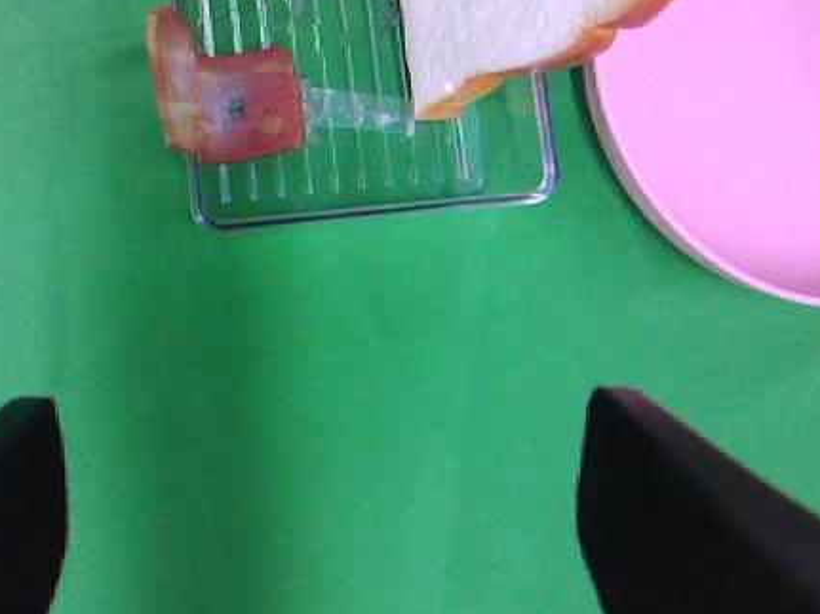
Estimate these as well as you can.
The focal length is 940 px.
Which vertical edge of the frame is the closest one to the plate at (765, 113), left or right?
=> right
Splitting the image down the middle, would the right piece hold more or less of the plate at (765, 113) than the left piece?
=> more
